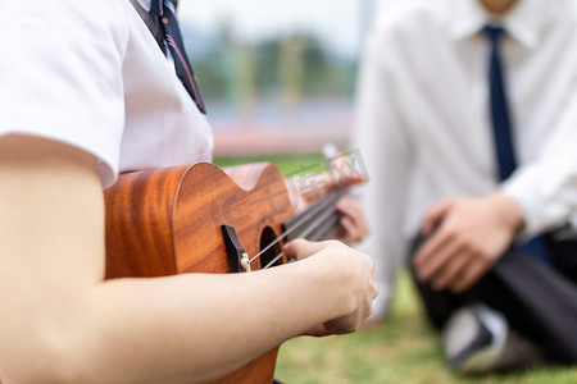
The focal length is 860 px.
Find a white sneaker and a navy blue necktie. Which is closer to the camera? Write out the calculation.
White sneaker: pixel (475, 339), depth ≈ 167.5 cm
Navy blue necktie: pixel (504, 128), depth ≈ 187.0 cm
Depths: 167.5 < 187.0
Closer to the camera: white sneaker
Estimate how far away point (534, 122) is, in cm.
189.8
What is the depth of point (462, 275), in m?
1.734
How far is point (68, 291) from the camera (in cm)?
92.5
